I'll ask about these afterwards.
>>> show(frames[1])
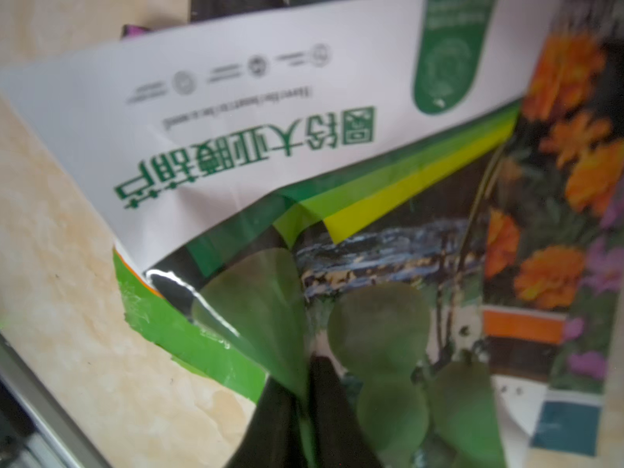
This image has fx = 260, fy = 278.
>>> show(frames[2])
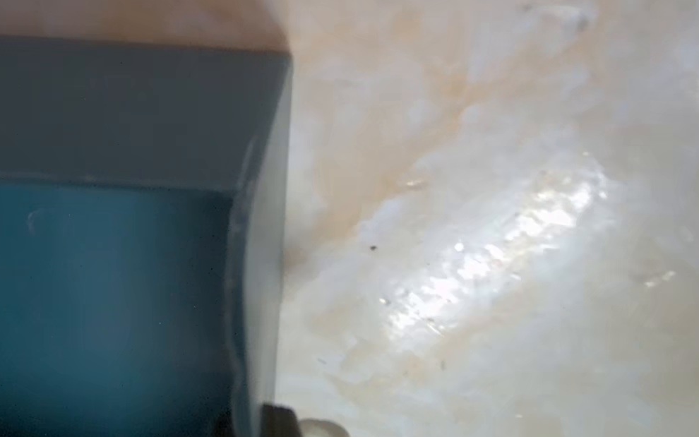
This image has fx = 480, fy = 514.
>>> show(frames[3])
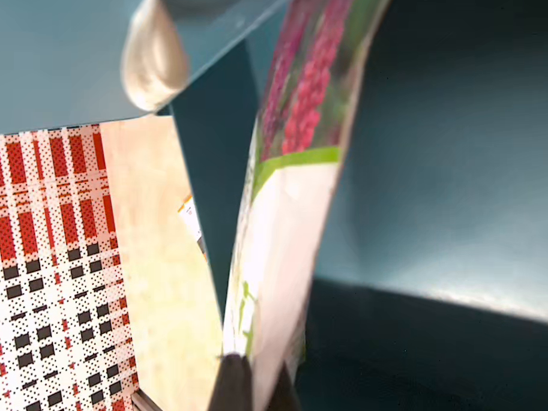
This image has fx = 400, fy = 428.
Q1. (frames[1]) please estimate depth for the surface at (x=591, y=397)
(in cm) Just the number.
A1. 10.9

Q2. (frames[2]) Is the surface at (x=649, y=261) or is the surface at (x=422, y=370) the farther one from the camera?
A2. surface at (x=422, y=370)

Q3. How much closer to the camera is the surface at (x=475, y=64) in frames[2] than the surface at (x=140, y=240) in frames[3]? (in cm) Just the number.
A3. 52.1

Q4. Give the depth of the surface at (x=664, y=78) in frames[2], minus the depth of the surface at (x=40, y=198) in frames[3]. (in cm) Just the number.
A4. -58.9

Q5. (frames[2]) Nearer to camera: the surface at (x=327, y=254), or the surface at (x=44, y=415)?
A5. surface at (x=327, y=254)

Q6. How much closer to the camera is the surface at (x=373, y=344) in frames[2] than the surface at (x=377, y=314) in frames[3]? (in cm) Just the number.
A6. 7.1

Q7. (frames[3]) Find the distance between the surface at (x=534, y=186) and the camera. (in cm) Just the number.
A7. 14.6

